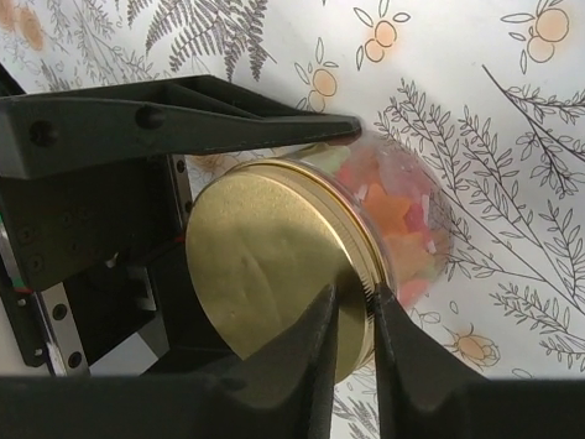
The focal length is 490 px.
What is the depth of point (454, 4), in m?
0.163
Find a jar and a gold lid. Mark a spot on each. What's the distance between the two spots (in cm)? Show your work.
Jar: at (348, 213), depth ≈ 15.0 cm
Gold lid: at (273, 234), depth ≈ 15.6 cm
Gap across the image ≈ 2.5 cm
Depth gap = 15.6 − 15.0 = 0.6 cm
Straight-line distance = √(gap across the image² + depth gap²) = √(2.5² + 0.6²) = 2.6 cm
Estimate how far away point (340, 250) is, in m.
0.143
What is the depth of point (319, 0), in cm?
19.3
